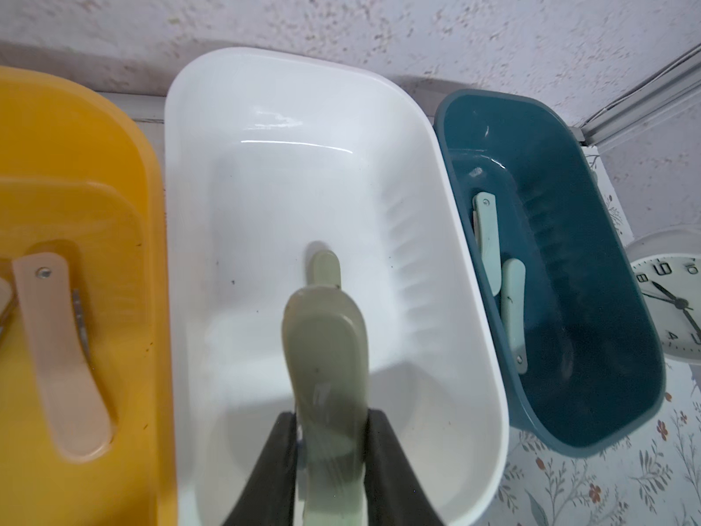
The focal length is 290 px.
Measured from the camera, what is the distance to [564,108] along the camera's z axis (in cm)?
35.2

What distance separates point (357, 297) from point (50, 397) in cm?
16.5

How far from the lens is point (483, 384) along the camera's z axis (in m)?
0.17

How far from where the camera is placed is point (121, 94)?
204 mm

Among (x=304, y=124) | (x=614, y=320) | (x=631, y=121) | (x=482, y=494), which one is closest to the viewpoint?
(x=482, y=494)

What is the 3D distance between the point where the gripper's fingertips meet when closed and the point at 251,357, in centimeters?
9.3

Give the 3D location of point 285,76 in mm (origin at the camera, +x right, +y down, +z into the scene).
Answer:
(-38, -103, 171)

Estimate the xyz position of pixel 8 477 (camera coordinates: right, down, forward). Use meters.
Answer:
(-0.150, 0.088, 0.123)

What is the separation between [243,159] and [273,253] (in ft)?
0.21

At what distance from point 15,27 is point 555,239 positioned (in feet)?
1.42

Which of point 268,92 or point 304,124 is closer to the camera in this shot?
point 268,92

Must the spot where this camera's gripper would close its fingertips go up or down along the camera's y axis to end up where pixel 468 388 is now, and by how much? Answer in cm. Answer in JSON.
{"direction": "down", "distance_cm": 2.2}

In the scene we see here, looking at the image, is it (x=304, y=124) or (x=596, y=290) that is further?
(x=596, y=290)

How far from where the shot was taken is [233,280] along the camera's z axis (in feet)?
0.58

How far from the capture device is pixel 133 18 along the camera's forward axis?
175 millimetres

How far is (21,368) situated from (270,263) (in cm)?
12.6

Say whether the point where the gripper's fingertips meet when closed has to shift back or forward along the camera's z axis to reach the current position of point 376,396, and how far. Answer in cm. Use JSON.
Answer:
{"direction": "forward", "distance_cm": 10.4}

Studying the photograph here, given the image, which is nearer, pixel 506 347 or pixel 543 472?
pixel 506 347

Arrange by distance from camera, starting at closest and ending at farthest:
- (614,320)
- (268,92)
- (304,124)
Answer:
(268,92)
(304,124)
(614,320)

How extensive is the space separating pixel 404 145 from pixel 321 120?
6.6cm

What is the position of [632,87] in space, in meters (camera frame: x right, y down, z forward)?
(0.317, -0.184, 0.343)

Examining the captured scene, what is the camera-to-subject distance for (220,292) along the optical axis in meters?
0.17

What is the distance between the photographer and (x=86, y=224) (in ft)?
0.52

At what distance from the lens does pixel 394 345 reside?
0.21 m

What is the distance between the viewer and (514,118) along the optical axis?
0.27 m

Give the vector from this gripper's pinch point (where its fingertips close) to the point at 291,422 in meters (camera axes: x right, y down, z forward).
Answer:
(-0.013, -0.007, -0.011)

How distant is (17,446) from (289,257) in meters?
0.15
